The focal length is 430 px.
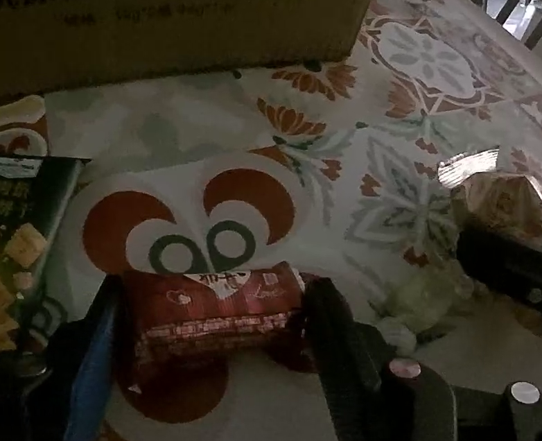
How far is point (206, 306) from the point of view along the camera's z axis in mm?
105

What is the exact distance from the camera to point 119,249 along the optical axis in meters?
0.133

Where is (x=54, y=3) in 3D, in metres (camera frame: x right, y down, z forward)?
(-0.080, -0.081, 0.130)

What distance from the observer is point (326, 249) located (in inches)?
5.93

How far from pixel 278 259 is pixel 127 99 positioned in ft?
0.319

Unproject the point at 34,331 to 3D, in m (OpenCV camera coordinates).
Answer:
(-0.069, 0.035, 0.110)

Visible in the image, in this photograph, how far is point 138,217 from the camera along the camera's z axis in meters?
0.142

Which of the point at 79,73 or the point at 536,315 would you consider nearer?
the point at 536,315

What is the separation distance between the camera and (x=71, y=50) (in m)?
0.152

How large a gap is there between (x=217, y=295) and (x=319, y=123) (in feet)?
0.351

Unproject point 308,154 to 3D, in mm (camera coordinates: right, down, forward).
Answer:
(16, -27, 176)

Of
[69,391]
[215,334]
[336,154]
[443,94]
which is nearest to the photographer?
[69,391]

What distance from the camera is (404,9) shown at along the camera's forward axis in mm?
288

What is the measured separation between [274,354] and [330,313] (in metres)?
0.032

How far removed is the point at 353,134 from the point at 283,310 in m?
0.104

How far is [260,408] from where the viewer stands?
0.375 feet

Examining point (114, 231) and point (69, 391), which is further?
point (114, 231)

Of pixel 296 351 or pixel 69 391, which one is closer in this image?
pixel 69 391

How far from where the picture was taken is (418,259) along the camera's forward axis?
6.13 inches

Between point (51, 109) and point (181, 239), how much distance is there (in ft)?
0.283

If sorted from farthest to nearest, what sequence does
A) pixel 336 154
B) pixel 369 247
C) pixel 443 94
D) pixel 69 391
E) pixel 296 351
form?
pixel 443 94
pixel 336 154
pixel 369 247
pixel 296 351
pixel 69 391

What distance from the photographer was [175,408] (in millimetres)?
109

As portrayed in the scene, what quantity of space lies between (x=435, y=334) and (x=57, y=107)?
0.176 meters
